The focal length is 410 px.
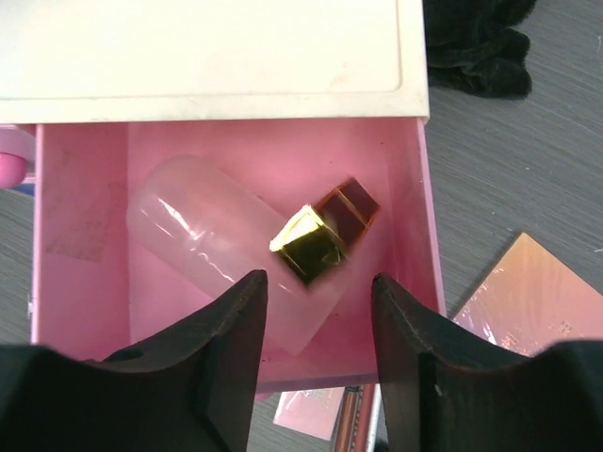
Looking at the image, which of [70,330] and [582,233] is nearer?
[70,330]

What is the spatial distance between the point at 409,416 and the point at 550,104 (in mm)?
422

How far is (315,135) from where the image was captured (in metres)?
0.223

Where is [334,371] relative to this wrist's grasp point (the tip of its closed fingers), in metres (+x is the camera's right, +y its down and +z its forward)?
(0.009, 0.043, 0.026)

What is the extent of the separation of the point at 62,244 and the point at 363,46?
0.142 meters

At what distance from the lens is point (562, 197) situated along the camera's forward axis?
0.379 meters

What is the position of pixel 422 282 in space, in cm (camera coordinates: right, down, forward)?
(4.9, 2.3, 16.2)

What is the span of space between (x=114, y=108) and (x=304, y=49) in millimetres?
75

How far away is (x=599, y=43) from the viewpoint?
402mm

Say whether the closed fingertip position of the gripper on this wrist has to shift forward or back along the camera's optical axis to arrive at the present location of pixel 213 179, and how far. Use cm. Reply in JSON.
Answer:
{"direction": "forward", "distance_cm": 3.4}

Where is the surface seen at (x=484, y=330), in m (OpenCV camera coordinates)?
(0.164, 0.093, 0.353)

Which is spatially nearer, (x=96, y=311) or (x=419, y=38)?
(x=419, y=38)

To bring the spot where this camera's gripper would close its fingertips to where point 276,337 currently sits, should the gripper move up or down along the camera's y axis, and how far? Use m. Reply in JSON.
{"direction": "down", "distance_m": 0.028}

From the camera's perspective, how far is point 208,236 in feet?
0.565

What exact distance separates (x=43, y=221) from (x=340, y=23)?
137 mm

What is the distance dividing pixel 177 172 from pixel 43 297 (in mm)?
69

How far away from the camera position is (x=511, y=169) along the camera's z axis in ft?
1.265

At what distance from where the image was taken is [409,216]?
17.8 centimetres

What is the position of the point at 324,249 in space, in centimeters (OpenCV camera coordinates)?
(1.0, 1.0, 16.7)

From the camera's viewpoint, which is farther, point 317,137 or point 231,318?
point 317,137

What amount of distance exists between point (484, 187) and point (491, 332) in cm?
13.6

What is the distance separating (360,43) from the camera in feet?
0.518

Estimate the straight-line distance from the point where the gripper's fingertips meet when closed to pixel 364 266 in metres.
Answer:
0.065

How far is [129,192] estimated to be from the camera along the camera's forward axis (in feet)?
0.737

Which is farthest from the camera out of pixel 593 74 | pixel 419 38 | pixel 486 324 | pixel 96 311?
pixel 593 74

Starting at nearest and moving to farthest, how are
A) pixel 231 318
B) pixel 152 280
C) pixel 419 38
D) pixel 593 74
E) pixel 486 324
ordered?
pixel 231 318, pixel 419 38, pixel 152 280, pixel 486 324, pixel 593 74

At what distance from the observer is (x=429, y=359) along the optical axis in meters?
0.068
